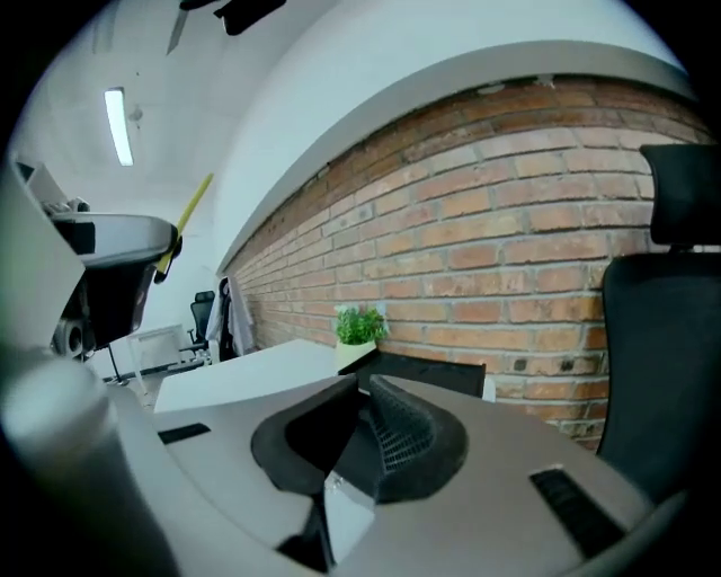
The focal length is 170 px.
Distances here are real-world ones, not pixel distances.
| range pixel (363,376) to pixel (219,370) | 612 mm |
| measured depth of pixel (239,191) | 1068 mm |
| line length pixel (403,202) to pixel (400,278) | 212 mm |
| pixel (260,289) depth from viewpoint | 1250 mm |
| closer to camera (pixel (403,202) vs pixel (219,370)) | pixel (403,202) |
